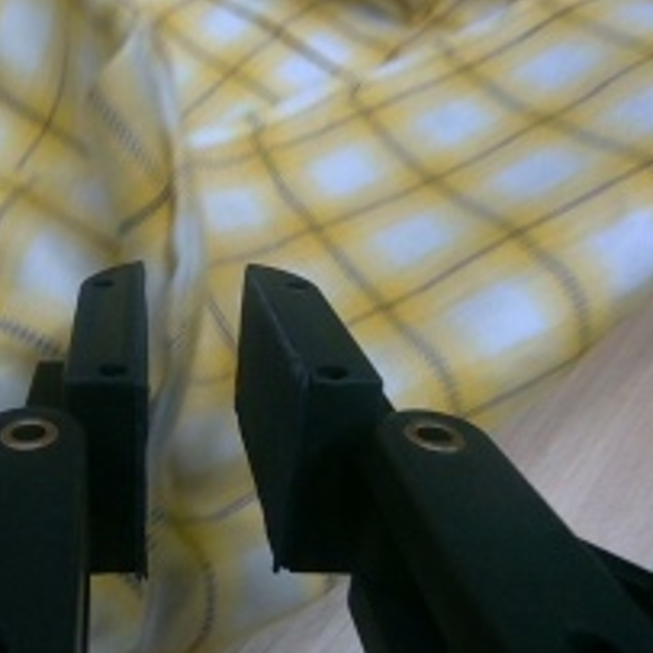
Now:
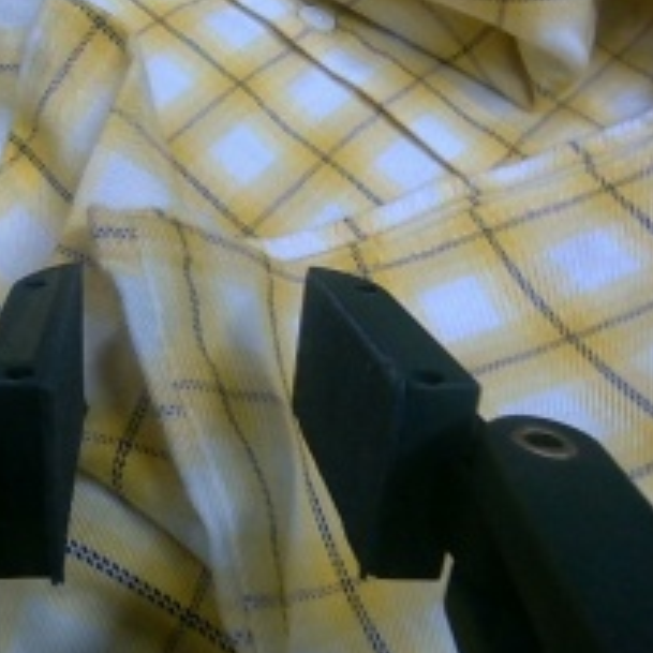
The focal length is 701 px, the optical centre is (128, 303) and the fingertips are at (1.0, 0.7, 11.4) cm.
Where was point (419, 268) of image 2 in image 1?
[311, 145]
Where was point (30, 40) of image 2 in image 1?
out of view
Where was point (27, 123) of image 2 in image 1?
out of view
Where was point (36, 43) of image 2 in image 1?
out of view
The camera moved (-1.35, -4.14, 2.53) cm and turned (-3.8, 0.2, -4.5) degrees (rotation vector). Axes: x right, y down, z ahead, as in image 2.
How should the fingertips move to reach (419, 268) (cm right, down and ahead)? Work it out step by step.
In image 1: (311, 145)
Lens distortion: small
Without the rotation = (311, 145) rotated by (3.8, -0.2, 4.5) degrees = (325, 111)
Parallax in y = 111 - 268 = -157 px
Pixels from centre = 111 - 303 = -192 px
Depth = (focal length * move down - pixels from centre * move ahead) / parallax = (701 * (-4.14) - (-192) * 2.53) / (-157) = (-2902.14 - (-485.76)) / (-157) = -2416.38 / (-157) = 15.4 cm
Right of the camera = (x - centre x) * depth / focal length = (419 - 128) * 15.4 / 701 = 6.4 cm
Down from the camera = (y - centre y) * depth / focal length = (268 - 303) * 15.4 / 701 = -0.8 cm
From the fingertips = (right, down, depth) - fingertips = (6.4, -0.8, 15.4) - (1.0, 0.7, 11.4) = (5.4, -1.5, 4.0) cm
If I closed now, would that point be between the fingertips? no
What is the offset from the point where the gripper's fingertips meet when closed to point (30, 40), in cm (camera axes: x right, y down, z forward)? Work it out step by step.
In image 1: out of view, so can't triangulate
Estimated depth ~ 15.5 cm
Right of the camera = (x - centre x) * depth / focal length = (30 - 128) * 15.5 / 701 = -2.2 cm
Down from the camera = (y - centre y) * depth / focal length = (40 - 303) * 15.5 / 701 = -5.8 cm
From the fingertips = (right, down, depth) - fingertips = (-2.2, -5.8, 15.5) - (1.0, 0.7, 11.4) = (-3.2, -6.5, 4.1) cm
If I closed now, would that point be between the fingertips? no
